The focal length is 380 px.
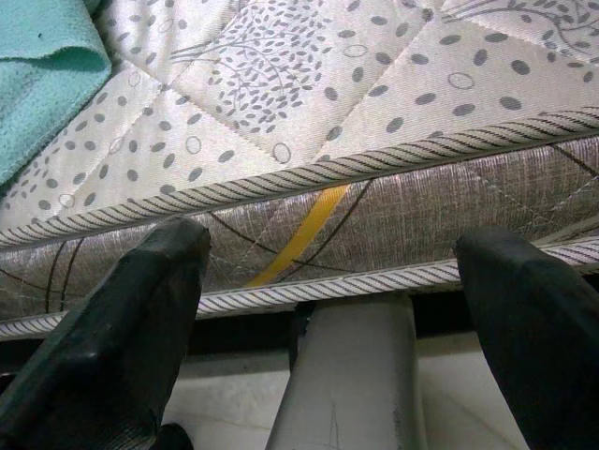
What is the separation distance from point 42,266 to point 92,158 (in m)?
0.067

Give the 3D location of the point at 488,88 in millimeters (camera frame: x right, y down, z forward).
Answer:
(79, -56, 156)

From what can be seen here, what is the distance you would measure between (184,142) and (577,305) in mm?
178

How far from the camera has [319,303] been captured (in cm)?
22.5

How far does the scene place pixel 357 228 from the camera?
174 mm

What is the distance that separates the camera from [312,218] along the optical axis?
6.75 inches

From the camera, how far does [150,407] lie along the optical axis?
0.219 feet

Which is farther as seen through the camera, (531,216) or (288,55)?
(288,55)

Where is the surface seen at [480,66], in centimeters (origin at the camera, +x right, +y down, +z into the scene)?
(7.8, -6.7, 16.1)

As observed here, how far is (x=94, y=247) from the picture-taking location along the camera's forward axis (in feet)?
0.652

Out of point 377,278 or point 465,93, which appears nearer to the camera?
point 465,93

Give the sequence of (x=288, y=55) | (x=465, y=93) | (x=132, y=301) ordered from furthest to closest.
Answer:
(x=288, y=55) → (x=465, y=93) → (x=132, y=301)

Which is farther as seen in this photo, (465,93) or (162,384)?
(465,93)

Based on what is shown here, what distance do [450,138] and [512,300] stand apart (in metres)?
0.094

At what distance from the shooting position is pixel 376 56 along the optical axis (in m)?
0.179

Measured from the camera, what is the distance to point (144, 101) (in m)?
0.211

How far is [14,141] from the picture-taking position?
216 mm

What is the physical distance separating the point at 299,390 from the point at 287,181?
0.320ft

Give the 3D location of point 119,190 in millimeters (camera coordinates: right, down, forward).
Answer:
(-94, -16, 196)

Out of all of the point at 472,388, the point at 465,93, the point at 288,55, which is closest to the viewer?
the point at 465,93

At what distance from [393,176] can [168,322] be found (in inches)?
4.52

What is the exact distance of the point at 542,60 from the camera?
0.154 m

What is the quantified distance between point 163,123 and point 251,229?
0.079 m
